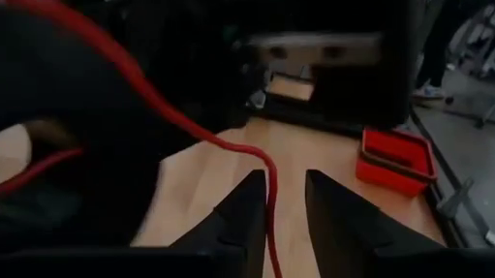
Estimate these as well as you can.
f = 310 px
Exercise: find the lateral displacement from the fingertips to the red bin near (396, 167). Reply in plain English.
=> Looks like 0.192 m right.
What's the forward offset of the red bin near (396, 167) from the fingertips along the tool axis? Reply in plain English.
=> 0.311 m ahead.
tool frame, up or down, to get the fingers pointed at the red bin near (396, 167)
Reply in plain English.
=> The gripper should go down.
